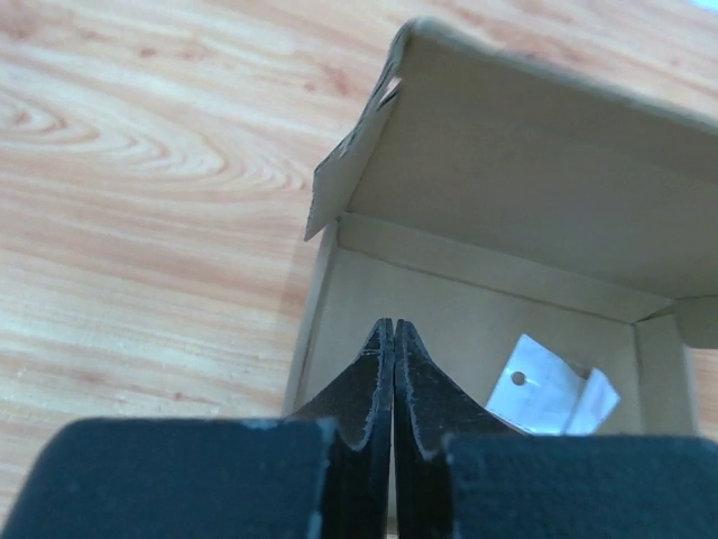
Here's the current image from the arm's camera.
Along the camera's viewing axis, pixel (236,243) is 26.0 cm out.
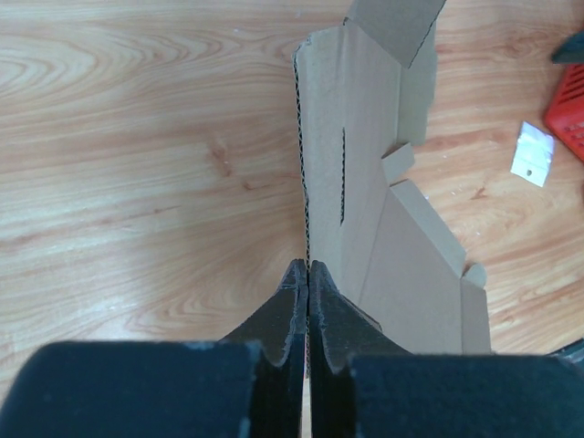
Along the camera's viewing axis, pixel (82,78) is 31.2 cm out.
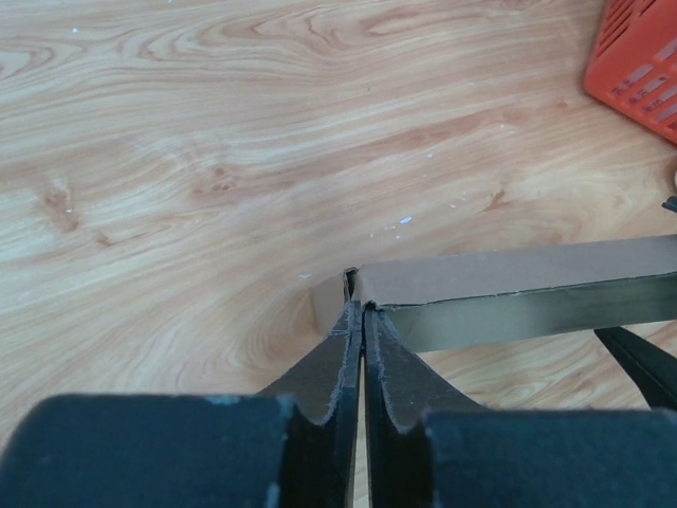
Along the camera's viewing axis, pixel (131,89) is 29.6 cm out.
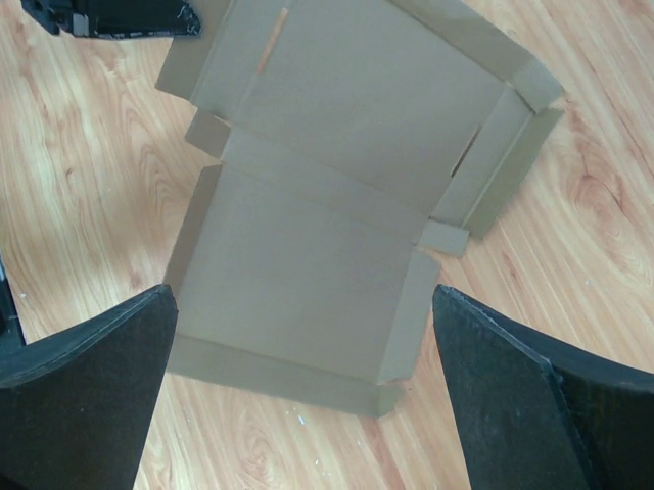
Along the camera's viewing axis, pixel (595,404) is 6.7 cm out.
